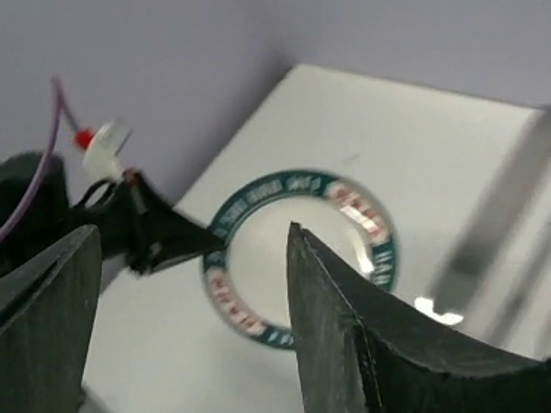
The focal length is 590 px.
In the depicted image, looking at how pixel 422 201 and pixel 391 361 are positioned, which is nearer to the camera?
pixel 391 361

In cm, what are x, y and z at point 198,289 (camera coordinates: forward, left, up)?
(91.0, 12.0, -12.7)

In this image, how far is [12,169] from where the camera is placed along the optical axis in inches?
19.41

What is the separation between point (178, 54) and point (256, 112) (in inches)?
7.36

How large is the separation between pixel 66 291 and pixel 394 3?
853mm

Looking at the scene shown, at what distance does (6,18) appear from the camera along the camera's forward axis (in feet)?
2.512

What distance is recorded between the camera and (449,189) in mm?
843

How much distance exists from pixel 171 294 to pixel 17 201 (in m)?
0.468

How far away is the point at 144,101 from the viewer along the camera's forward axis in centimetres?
98.5

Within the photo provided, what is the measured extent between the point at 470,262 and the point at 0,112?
28.15 inches

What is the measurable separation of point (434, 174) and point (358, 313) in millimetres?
808

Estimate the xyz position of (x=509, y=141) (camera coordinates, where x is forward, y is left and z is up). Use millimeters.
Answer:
(852, -324, 92)

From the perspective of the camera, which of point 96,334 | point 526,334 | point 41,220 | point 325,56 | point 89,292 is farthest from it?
point 325,56

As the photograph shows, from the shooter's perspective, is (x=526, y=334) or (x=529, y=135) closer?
(x=529, y=135)

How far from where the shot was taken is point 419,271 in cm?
78.8

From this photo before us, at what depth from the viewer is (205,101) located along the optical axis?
1.089 metres

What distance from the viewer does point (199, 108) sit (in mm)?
1082

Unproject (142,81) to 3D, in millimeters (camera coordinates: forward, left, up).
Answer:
(970, 225, 212)

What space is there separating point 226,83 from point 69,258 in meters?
1.032

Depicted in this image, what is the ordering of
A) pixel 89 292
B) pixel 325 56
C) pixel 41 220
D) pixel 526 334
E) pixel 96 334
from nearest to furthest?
pixel 89 292
pixel 41 220
pixel 526 334
pixel 96 334
pixel 325 56

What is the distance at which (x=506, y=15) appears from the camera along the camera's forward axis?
2.533 ft

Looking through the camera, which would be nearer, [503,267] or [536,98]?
[503,267]

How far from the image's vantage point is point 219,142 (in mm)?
1145
